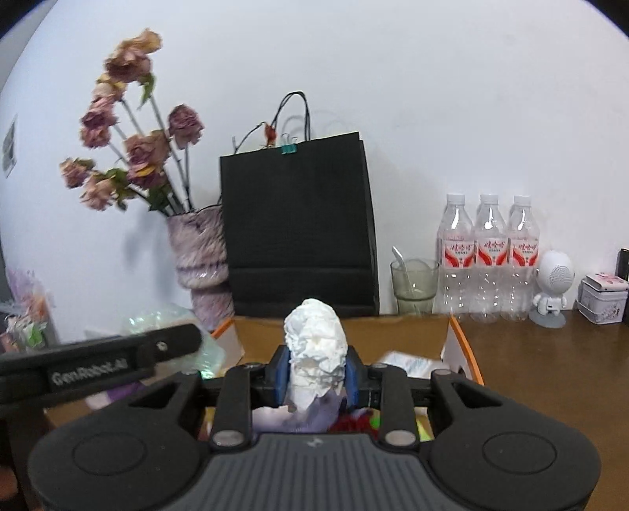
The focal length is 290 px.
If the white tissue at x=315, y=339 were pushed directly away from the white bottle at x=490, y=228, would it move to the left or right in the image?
left
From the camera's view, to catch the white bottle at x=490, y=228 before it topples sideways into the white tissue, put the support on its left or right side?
left
